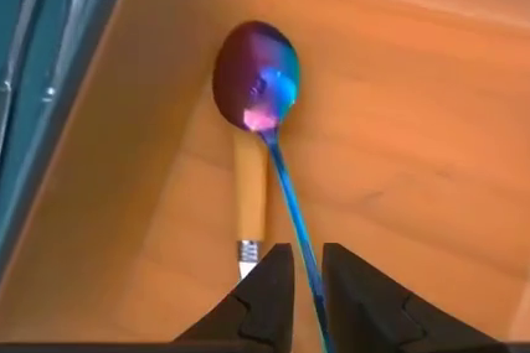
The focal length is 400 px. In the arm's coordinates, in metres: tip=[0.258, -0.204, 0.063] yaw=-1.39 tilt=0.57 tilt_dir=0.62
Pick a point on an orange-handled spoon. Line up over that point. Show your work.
Orange-handled spoon: at (250, 182)
Spot straight below the gripper: (341, 256)
Error right in the picture ≈ -0.042 m
Error up in the picture ≈ 0.034 m
Picture right, in the arm's axes = (cos(yaw), sin(yaw)) = (cos(-1.39), sin(-1.39)) = (0.180, -0.984)
Picture up, in the arm's axes = (-sin(yaw), cos(yaw)) = (0.984, 0.180)
Move = error right × picture right + error up × picture up = -0.042 × (0.180, -0.984) + 0.034 × (0.984, 0.180) = (0.026, 0.047) m
Goal = tip + move = (0.258, -0.204) + (0.026, 0.047) = (0.284, -0.157) m
Distance to move = √(0.026² + 0.047²) = 0.054 m
Lined up already (within 0.02 m)? 0.054 ≥ 0.02, so no
